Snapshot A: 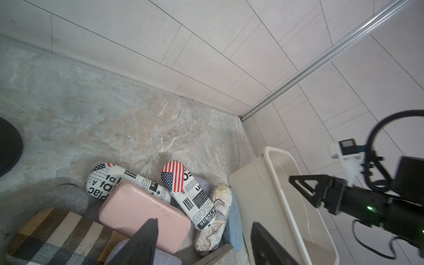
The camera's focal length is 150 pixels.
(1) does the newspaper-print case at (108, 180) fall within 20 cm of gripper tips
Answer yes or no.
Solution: no
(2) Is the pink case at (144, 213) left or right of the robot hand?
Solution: Left!
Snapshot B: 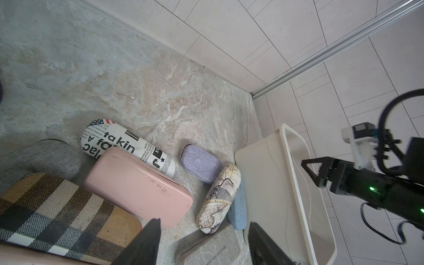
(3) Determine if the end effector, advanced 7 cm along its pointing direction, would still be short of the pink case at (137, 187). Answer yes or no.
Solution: yes
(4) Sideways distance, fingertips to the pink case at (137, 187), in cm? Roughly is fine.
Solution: My estimate is 10 cm left.
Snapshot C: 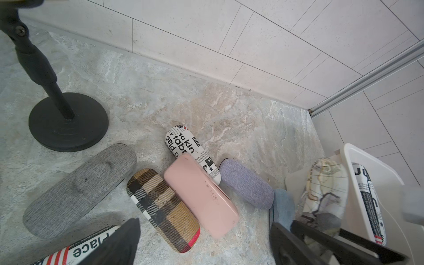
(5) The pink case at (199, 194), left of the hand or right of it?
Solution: The pink case at (199, 194)? left.
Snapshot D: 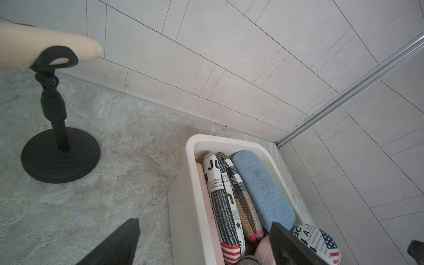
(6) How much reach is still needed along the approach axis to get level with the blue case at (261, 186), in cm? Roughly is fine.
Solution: Close to 16 cm.
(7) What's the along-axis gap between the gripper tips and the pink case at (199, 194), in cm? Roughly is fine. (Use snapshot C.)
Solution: 14 cm or so.
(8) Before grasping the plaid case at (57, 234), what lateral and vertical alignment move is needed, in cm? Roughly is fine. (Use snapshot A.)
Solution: Roughly 18 cm left and 9 cm down.
